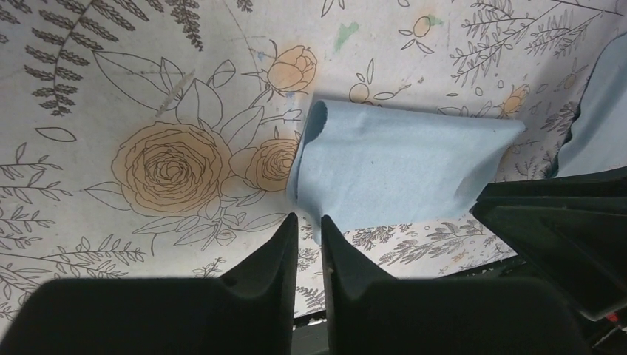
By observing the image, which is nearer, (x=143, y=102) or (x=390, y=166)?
(x=143, y=102)

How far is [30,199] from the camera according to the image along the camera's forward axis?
3.98 inches

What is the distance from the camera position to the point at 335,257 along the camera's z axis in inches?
3.73

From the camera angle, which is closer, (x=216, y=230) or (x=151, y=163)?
(x=151, y=163)

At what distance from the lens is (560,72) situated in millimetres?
186

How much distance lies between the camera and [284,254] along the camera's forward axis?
95 millimetres

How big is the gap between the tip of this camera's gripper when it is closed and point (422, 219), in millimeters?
91

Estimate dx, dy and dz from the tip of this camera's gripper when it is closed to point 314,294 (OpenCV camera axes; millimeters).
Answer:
(2, 53, 52)

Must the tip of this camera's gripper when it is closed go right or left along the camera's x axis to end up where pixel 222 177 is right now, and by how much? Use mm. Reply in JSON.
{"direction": "left", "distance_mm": 35}

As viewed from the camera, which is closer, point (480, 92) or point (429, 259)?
point (480, 92)

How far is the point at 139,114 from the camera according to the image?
10.1 cm

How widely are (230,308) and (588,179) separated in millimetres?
221

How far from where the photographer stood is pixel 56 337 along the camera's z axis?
0.098 ft

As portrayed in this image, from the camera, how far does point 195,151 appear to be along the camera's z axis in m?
0.116

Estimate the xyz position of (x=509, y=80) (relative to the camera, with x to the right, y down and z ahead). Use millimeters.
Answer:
(105, -54, 170)

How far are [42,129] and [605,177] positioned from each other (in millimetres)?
261

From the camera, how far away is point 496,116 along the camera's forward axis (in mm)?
182

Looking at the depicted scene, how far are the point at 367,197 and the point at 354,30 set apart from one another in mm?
84

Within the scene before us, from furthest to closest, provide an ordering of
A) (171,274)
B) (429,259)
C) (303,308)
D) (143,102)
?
(429,259) > (303,308) > (171,274) > (143,102)

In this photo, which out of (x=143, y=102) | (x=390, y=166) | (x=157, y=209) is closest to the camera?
(x=143, y=102)

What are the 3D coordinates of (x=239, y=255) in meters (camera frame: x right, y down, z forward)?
(-0.037, 0.036, 0.154)

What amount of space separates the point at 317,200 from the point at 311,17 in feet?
0.262

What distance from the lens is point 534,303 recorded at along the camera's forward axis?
0.106 ft

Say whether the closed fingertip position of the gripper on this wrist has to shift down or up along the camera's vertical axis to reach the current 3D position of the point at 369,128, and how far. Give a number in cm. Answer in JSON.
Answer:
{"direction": "up", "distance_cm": 4.2}

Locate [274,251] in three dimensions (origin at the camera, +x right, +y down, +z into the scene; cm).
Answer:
(-1.3, 2.2, 9.9)

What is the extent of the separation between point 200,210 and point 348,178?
7.0cm

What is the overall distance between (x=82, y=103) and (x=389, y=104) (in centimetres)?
11.4
